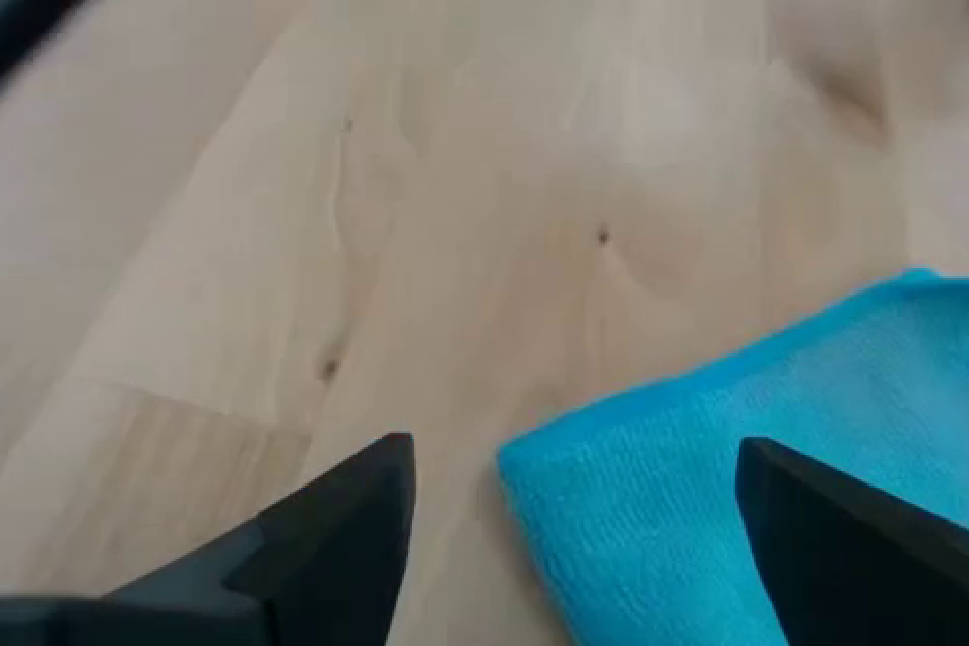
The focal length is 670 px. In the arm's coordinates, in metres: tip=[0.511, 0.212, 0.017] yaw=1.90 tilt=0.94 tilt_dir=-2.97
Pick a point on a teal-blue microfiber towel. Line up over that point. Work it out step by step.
Teal-blue microfiber towel: at (907, 386)
Where the gripper would land: (545, 520)
Gap right in the image ≈ 0.093 m
Gap up in the image ≈ 0.041 m
Image right, in the arm's axes = (cos(yaw), sin(yaw)) = (cos(1.90), sin(1.90)) = (-0.323, 0.946)
Image up, in the arm's axes = (-sin(yaw), cos(yaw)) = (-0.946, -0.323)
Move = gap right * image right + gap up * image up = 0.093 * (-0.323, 0.946) + 0.041 * (-0.946, -0.323) = (-0.069, 0.075) m
Target = tip + move = (0.511, 0.212) + (-0.069, 0.075) = (0.442, 0.287) m
Length of the move = sqrt((-0.069)^2 + 0.075^2) = 0.102 m
Already lined up (within 0.02 m)? 0.102 >= 0.02, so no
